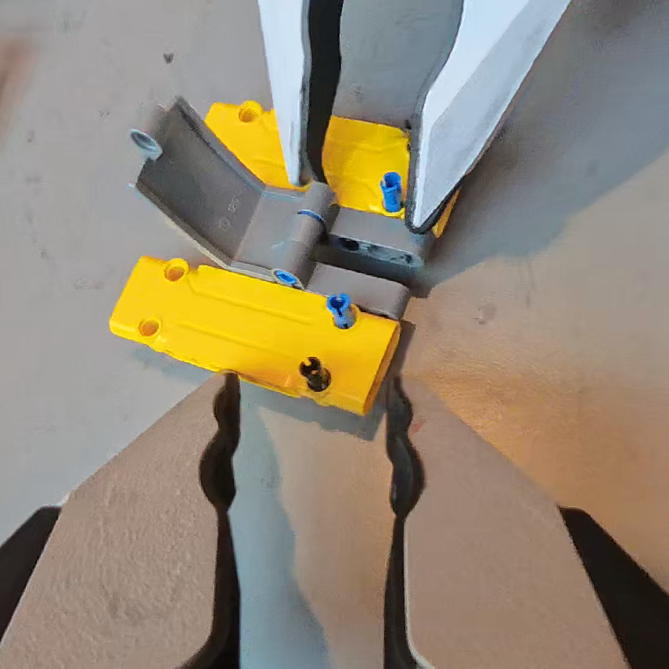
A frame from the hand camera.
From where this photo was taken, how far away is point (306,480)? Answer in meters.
Looking through the camera, point (306,480) is about 0.152 meters away.
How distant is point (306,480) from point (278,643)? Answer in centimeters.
The real-world distance between point (278,643) and point (306,480) is approximately 3.9 centimeters.
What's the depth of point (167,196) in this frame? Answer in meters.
Point (167,196) is at a depth of 0.150 meters.
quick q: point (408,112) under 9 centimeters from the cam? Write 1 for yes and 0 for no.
0
